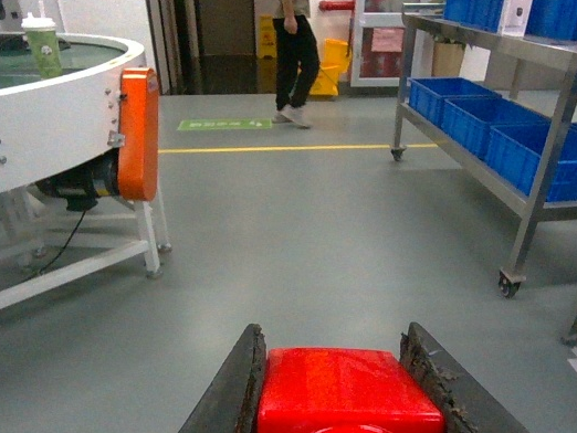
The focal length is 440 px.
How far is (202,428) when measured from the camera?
66 mm

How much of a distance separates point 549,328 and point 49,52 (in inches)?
73.78

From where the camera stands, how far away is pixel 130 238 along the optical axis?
1795mm

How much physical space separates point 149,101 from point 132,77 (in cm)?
8.7

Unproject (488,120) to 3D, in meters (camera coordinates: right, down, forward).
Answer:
(1.055, -0.505, 2.364)

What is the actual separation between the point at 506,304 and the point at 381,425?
182.8 cm

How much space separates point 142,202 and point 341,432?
5.595 feet

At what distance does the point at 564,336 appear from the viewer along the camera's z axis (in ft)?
4.872

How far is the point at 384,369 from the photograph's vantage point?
0.099 metres

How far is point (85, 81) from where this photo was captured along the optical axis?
1.305m

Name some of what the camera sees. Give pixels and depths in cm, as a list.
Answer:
- red block (345,408): 7.2 cm
- steel shelf (509,49): 167.3 cm

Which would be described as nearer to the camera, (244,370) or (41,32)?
(244,370)

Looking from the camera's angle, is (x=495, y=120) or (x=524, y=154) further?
(x=495, y=120)

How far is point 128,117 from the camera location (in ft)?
4.796

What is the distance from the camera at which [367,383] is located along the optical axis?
7.9 cm

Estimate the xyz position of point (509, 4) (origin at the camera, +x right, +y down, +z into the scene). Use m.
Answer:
(0.874, -0.840, 1.791)

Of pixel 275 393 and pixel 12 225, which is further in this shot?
pixel 12 225

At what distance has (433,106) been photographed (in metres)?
2.403
